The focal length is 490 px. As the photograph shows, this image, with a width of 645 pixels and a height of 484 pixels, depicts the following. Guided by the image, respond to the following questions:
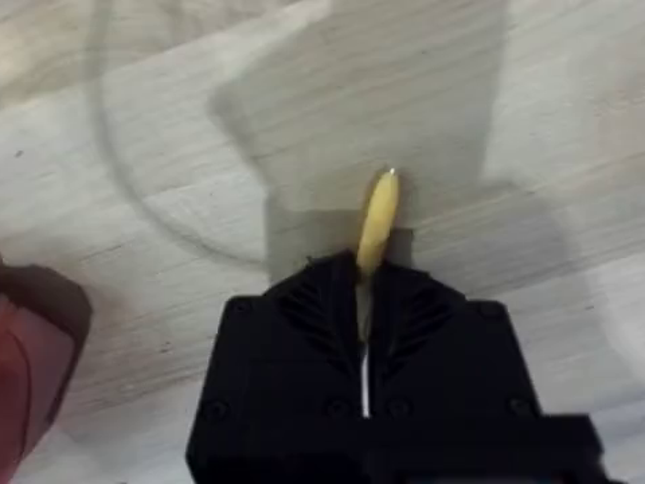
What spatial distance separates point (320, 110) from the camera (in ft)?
0.58

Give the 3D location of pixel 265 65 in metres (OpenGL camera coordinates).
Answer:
(-0.020, 0.061, -0.172)

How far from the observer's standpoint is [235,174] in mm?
190

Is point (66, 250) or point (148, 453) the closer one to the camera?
point (66, 250)

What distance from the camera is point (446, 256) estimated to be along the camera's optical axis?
0.20 m

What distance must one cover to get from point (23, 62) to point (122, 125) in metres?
0.04

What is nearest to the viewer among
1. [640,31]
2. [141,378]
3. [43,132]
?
[640,31]

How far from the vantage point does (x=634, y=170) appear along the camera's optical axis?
0.18 m

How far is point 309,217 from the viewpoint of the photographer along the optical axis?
0.647ft

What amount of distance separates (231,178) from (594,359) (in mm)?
186

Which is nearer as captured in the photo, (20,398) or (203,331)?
(20,398)

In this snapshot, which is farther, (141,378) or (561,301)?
(141,378)

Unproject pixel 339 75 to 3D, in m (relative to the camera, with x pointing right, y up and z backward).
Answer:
(0.006, 0.059, -0.172)

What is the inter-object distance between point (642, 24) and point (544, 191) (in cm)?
6.6

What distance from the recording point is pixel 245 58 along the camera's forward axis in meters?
0.17

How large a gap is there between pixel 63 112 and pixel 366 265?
0.404 feet

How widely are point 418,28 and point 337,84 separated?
0.109 feet

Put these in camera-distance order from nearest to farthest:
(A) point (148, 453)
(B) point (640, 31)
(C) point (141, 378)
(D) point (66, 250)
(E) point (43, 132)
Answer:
(B) point (640, 31), (E) point (43, 132), (D) point (66, 250), (C) point (141, 378), (A) point (148, 453)

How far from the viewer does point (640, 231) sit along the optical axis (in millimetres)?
194

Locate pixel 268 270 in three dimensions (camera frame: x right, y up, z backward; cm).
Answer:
(-2.2, -1.2, -20.9)

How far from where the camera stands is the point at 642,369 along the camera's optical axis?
0.23 m

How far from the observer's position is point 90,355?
9.13 inches

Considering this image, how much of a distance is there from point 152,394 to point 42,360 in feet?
0.18
